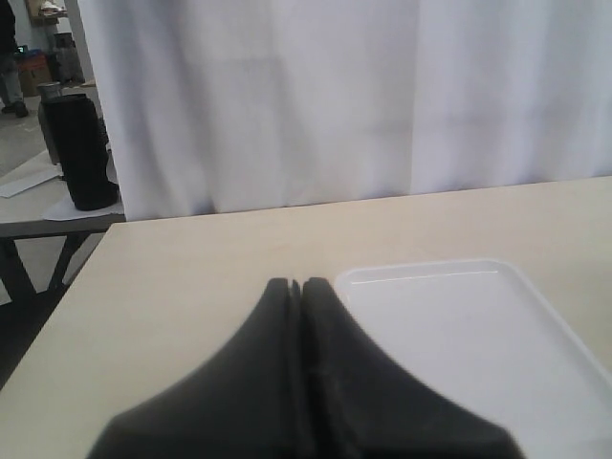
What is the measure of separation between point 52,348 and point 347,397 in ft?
1.65

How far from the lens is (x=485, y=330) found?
1.459ft

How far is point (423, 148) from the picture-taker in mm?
713

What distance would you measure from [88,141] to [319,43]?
418 mm

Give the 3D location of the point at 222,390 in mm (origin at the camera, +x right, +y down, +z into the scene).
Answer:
(-11, 25, 65)

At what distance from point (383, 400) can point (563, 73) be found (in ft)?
2.37

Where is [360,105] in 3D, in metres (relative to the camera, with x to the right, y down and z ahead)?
(0.080, -0.146, 0.672)

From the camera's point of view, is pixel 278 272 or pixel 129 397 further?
pixel 278 272

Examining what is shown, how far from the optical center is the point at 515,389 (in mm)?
378

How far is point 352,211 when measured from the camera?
2.334ft

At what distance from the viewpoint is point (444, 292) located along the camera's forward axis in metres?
0.50

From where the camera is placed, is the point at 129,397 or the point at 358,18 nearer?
the point at 129,397

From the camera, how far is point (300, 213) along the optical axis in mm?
721

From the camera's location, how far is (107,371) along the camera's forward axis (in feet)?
1.44

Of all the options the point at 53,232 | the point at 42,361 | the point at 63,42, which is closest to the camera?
the point at 42,361

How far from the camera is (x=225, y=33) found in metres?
0.61

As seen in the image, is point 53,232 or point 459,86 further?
point 53,232

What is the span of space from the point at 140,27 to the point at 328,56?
0.806 ft

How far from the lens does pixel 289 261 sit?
1.944 feet

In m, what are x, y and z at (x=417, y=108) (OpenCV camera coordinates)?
(0.163, -0.143, 0.679)

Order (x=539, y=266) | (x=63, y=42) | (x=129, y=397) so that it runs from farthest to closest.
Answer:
(x=63, y=42) → (x=539, y=266) → (x=129, y=397)

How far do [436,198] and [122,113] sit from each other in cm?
47.9

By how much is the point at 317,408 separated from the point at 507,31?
26.61 inches
